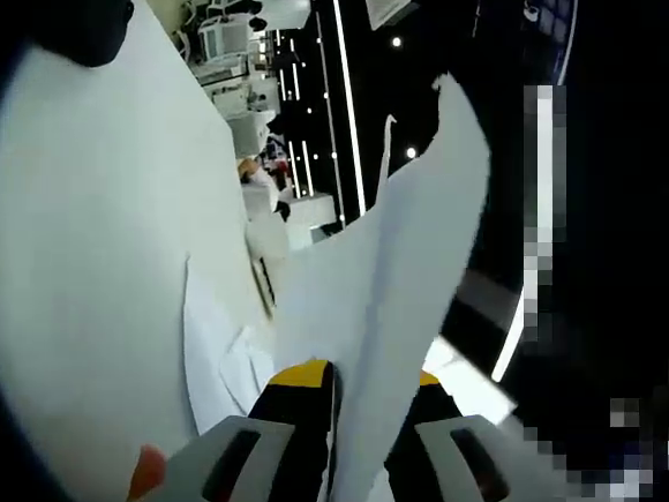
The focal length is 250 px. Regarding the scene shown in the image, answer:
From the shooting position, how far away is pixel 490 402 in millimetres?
2093

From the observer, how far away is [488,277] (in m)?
2.468

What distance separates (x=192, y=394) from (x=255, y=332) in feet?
1.197

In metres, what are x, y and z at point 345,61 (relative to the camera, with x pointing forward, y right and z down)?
(3.313, 0.136, -3.307)

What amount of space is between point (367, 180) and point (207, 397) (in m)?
4.416

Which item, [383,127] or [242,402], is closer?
[242,402]

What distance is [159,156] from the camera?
0.556ft

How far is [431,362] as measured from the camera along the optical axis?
2.959m

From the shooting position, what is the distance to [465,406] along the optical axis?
2.165 metres

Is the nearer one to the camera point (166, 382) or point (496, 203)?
point (166, 382)

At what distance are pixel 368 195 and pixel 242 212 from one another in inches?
148.64

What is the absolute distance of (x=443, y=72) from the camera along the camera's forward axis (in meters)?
2.018

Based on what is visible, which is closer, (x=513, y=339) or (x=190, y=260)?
(x=190, y=260)

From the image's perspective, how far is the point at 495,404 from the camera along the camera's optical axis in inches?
80.19

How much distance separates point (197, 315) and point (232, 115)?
99.88 inches

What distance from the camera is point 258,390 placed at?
0.315 m

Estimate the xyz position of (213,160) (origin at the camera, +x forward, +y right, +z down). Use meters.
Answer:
(0.442, -0.256, -0.188)
